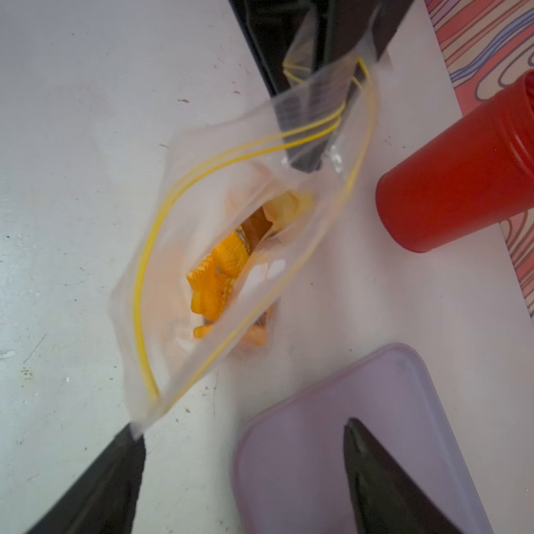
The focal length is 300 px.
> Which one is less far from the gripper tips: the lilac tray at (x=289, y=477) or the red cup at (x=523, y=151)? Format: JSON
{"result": "lilac tray"}
